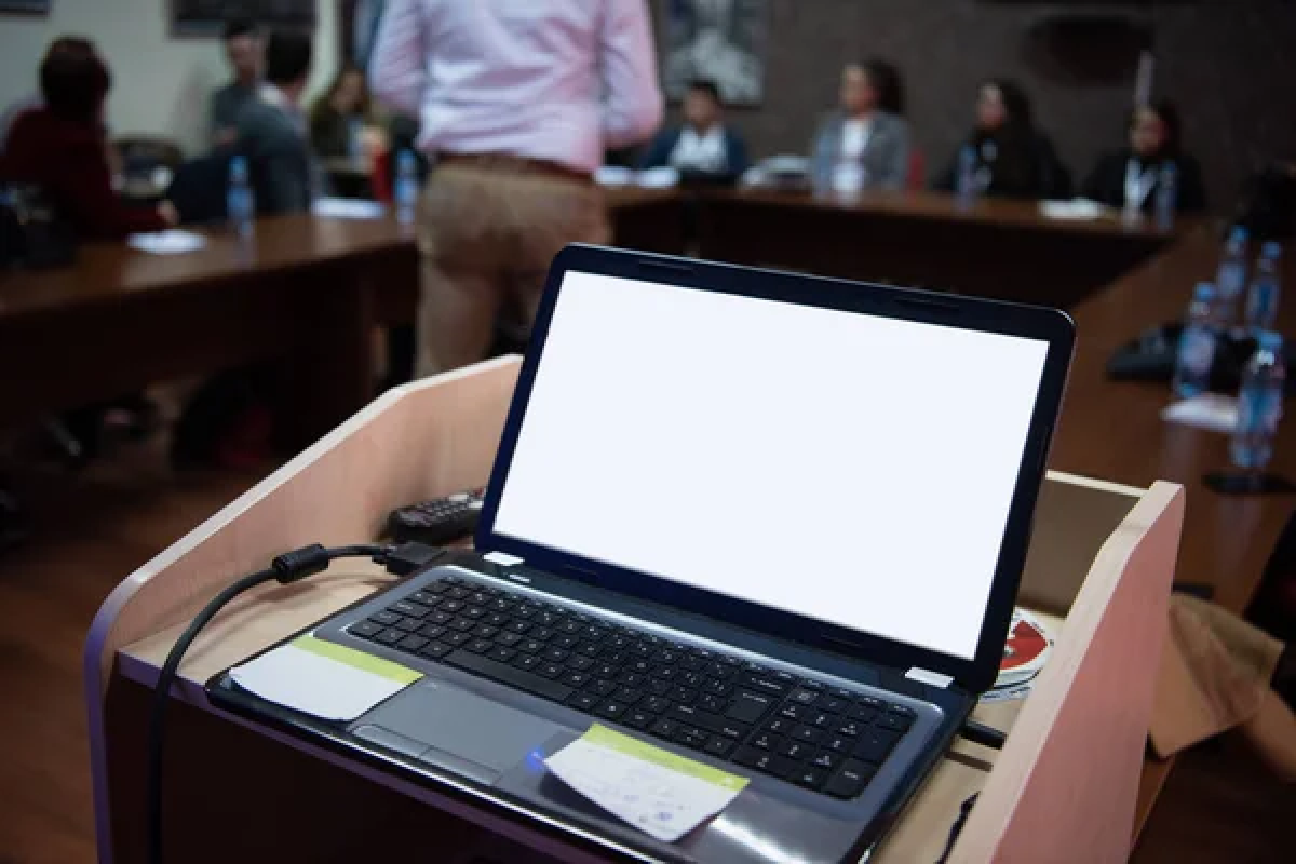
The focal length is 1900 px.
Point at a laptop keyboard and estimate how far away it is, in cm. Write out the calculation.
Position in the image: (651, 685)
Endpoints: (353, 625), (888, 750)
Apparent span = sqrt((888 - 353)^2 + (750 - 625)^2) = 549 px
Real span: about 38.1 cm
Depth = focal length * real span / apparent span = 1900 * 38.1 / 549 = 131.9 cm
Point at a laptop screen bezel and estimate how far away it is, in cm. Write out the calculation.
Position in the image: (821, 299)
Endpoints: (510, 407), (1037, 489)
Apparent span = sqrt((1037 - 510)^2 + (489 - 407)^2) = 533 px
Real span: about 38.8 cm
Depth = focal length * real span / apparent span = 1900 * 38.8 / 533 = 138.3 cm
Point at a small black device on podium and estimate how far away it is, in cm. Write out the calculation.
Position in the image: (437, 519)
Endpoints: (387, 530), (480, 508)
Apparent span = sqrt((480 - 387)^2 + (530 - 508)^2) = 96 px
Real span: about 8.0 cm
Depth = focal length * real span / apparent span = 1900 * 8.0 / 96 = 158.3 cm
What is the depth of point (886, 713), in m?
1.286
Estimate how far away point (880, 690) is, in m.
1.319
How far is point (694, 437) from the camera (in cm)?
146.2
